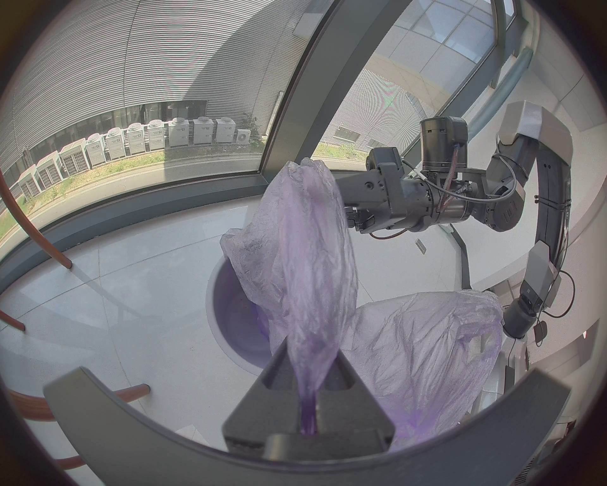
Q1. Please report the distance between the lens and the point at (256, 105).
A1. The camera is 40.9 centimeters from the point at (256, 105).

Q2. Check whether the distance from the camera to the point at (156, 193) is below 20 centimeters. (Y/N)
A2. N

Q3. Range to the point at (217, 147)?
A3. Maybe 45.8 centimeters.

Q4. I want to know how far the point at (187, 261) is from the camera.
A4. Depth: 40.3 centimeters.

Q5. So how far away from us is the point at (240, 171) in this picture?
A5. The point at (240, 171) sits about 59.5 centimeters away.

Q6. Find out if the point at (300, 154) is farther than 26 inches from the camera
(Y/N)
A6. N

